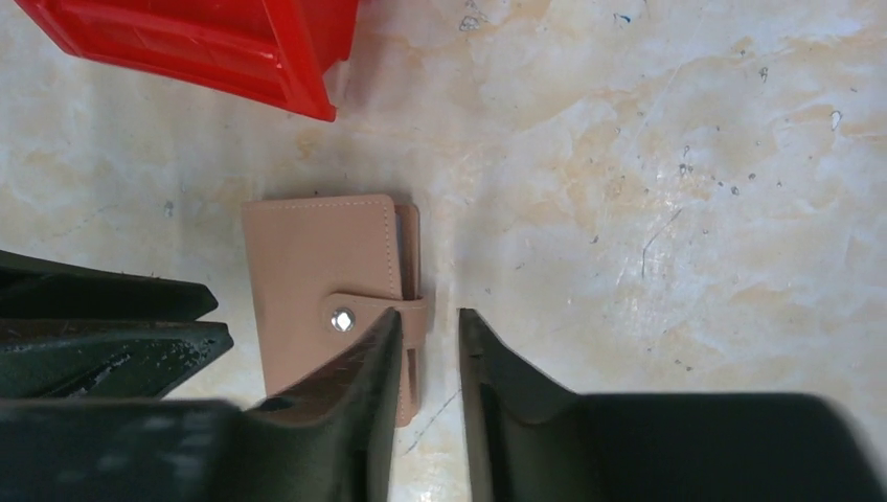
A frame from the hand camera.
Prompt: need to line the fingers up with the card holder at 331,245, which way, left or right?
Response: left

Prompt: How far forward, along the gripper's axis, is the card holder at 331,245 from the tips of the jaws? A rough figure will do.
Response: 5 centimeters

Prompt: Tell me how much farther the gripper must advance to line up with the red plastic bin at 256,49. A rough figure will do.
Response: 7 centimeters

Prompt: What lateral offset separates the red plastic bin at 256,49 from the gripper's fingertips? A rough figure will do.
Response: left: 6 centimeters

